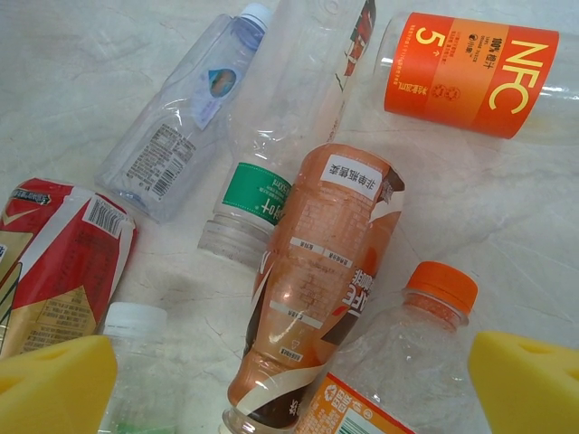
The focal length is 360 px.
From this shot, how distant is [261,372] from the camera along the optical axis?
164 mm

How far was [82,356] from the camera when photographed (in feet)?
0.26

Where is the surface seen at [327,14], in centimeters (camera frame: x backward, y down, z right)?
(-22.1, -12.8, 2.6)

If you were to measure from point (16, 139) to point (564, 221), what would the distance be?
45.2cm

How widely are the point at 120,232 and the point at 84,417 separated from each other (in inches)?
6.68

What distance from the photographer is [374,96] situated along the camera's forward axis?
10.28 inches

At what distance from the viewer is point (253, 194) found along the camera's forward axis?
7.84 inches

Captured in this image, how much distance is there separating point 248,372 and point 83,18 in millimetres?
444

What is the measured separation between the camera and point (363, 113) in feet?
0.84

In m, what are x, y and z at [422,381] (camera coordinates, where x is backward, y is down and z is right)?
(-0.140, 0.065, 0.054)

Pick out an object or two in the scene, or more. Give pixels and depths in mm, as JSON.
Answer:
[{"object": "orange NFC bottle", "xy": [470, 72], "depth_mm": 185}, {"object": "brown-labelled bottle", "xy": [317, 280], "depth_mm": 160}, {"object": "orange-capped bottle", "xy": [407, 353], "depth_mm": 145}]

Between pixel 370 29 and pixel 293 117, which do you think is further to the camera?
pixel 370 29

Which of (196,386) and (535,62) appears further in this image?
(196,386)

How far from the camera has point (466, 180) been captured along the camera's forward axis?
218 millimetres

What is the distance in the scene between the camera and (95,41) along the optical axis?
1.257 ft

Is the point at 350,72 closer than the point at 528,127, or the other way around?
the point at 528,127

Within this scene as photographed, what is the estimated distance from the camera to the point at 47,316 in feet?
0.62

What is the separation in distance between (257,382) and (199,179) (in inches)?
6.25
